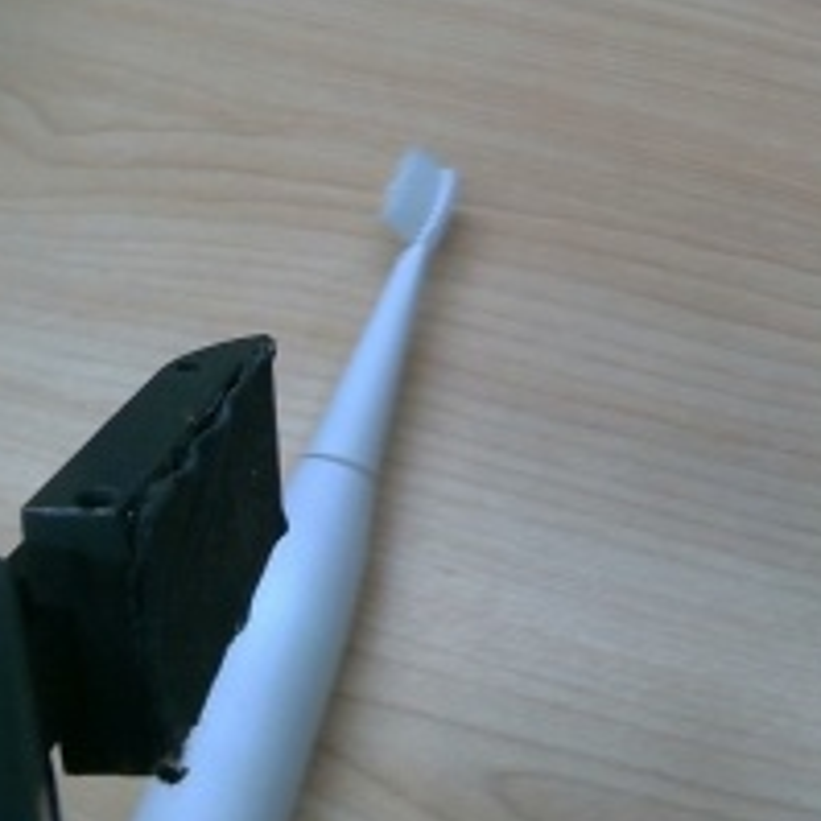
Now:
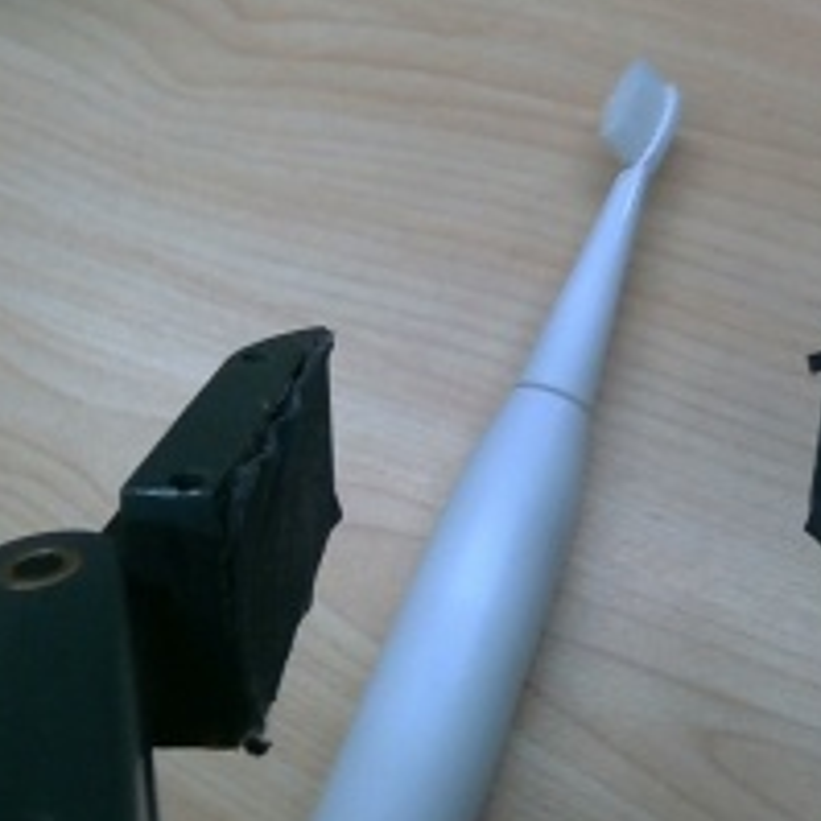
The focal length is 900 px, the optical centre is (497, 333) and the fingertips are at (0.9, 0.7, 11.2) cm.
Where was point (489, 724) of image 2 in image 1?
[279, 790]
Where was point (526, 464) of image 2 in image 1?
[312, 532]
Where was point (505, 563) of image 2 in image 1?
[291, 629]
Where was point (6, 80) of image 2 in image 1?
out of view
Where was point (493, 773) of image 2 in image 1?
out of view
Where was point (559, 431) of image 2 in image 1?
[345, 497]
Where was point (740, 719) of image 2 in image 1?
[529, 758]
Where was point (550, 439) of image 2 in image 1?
[336, 506]
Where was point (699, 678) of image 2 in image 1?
[489, 722]
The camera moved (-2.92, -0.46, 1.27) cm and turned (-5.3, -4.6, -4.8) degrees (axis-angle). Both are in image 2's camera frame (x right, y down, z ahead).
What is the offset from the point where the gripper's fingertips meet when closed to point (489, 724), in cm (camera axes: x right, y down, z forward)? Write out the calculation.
Match in image 1: (279, 790)
Lens distortion: small
With the camera's turn undone = (279, 790) rotated by (5.3, 4.6, 4.8) degrees = (329, 668)
Shift in x = 329 - 489 = -160 px
Pixels from centre = 329 - 497 = -168 px
Depth = (focal length * move right - pixels from centre * move ahead) / shift = (900 * (-2.92) - (-168) * 1.27) / (-160) = (-2628 - (-213.36)) / (-160) = -2414.64 / (-160) = 15.1 cm
Right of the camera = (x - centre x) * depth / focal length = (489 - 497) * 15.1 / 900 = -0.1 cm
Down from the camera = (y - centre y) * depth / focal length = (724 - 333) * 15.1 / 900 = 6.6 cm
Offset = (right, down, depth) - fingertips = (-0.1, 6.6, 15.1) - (0.9, 0.7, 11.2) = (-1.0, 5.9, 3.9) cm
Between the fingers? no
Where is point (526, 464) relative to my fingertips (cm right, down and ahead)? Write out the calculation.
Match in image 1: (312, 532)
Lens distortion: small
With the camera's turn undone = (312, 532) rotated by (5.3, 4.6, 4.8) degrees = (376, 432)
Shift in x = 376 - 526 = -150 px
Pixels from centre = 376 - 497 = -121 px
Depth = (focal length * move right - pixels from centre * move ahead) / shift = (900 * (-2.92) - (-121) * 1.27) / (-150) = (-2628 - (-153.67)) / (-150) = -2474.33 / (-150) = 16.5 cm
Right of the camera = (x - centre x) * depth / focal length = (526 - 497) * 16.5 / 900 = 0.5 cm
Down from the camera = (y - centre y) * depth / focal length = (464 - 333) * 16.5 / 900 = 2.4 cm
Offset = (right, down, depth) - fingertips = (0.5, 2.4, 16.5) - (0.9, 0.7, 11.2) = (-0.4, 1.7, 5.3) cm
Between the fingers? no
